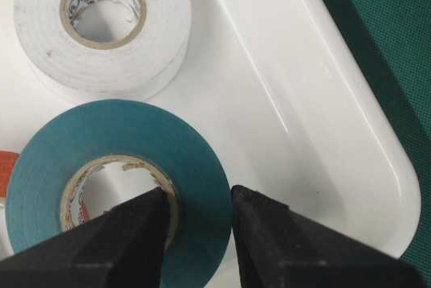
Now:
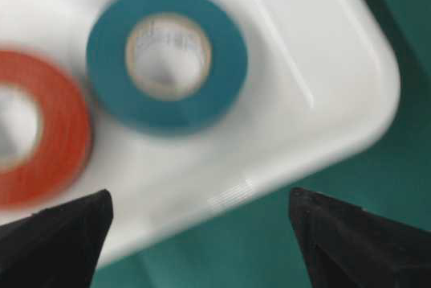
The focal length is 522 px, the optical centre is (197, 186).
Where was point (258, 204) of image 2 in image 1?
out of view
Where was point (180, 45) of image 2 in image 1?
hidden
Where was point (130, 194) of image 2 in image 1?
out of view
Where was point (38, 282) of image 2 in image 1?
on the gripper
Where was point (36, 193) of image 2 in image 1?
out of view
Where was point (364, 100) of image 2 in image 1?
[380, 217]
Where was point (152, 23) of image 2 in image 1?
hidden
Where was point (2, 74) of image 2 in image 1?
out of view
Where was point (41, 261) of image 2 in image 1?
on the gripper
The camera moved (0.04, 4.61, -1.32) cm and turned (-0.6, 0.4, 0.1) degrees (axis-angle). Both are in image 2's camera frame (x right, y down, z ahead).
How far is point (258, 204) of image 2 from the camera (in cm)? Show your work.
Match in image 1: out of view, so can't triangulate
Estimated depth: about 24.1 cm
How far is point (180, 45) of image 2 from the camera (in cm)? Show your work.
Match in image 1: hidden, so can't triangulate
Estimated depth: about 24.8 cm
